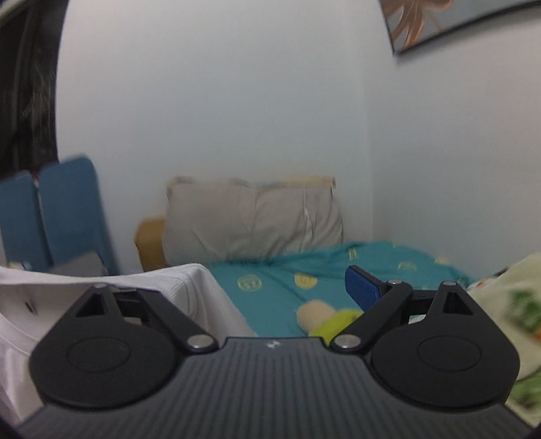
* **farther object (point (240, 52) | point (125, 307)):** Point (240, 52)
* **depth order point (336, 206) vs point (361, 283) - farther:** Point (336, 206)
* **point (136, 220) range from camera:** 1.05 meters
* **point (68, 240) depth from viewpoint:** 0.93 meters
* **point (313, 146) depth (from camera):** 1.13 meters
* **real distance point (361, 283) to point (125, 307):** 0.11 meters
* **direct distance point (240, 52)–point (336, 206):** 0.83 meters
